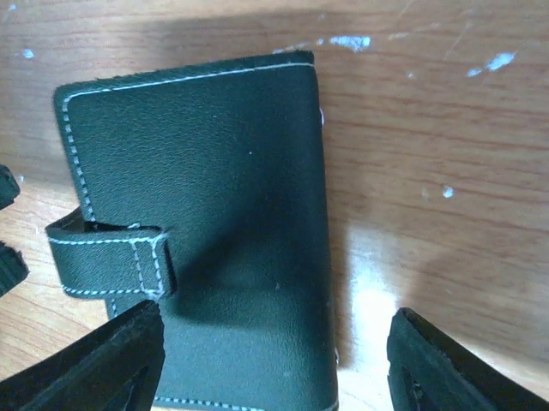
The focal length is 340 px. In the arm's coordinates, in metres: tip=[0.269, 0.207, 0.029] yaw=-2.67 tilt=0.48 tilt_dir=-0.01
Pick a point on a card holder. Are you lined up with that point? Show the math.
Card holder: pixel (197, 160)
Where the gripper would land: (279, 318)
Offset right in the image ~ -0.021 m
Offset up in the image ~ 0.045 m
Image right, in the arm's axes = (cos(yaw), sin(yaw)) = (cos(-2.67), sin(-2.67)) = (-0.891, -0.454)
Image up, in the arm's axes = (-sin(yaw), cos(yaw)) = (0.454, -0.891)
Move = offset right * image right + offset up * image up = -0.021 * (-0.891, -0.454) + 0.045 * (0.454, -0.891) = (0.039, -0.031) m
Goal = tip + move = (0.269, 0.207) + (0.039, -0.031) = (0.308, 0.176) m
Length of the move = sqrt(0.039**2 + (-0.031)**2) = 0.050 m
Lined up (within 0.02 m)? 0.050 >= 0.02, so no
